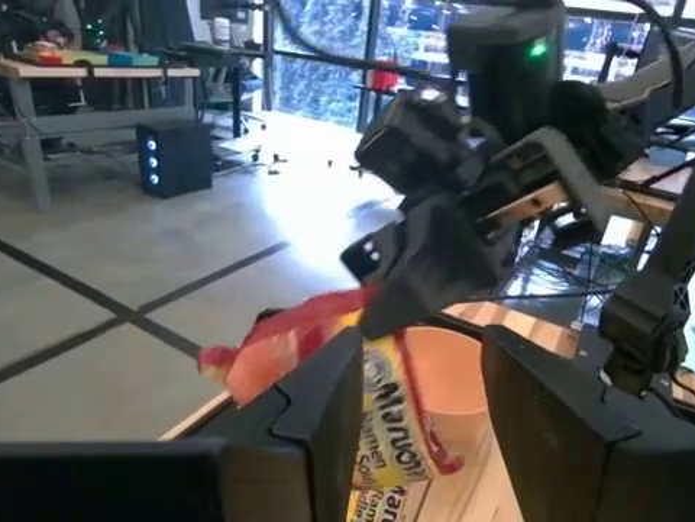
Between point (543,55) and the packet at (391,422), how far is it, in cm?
23 centimetres

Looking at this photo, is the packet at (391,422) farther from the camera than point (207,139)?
No

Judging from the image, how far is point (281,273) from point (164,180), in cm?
139 centimetres

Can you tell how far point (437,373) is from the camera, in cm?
55 centimetres

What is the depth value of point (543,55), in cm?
27 centimetres

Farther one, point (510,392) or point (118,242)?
Point (118,242)

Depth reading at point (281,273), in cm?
263 centimetres

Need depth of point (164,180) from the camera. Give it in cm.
344 centimetres

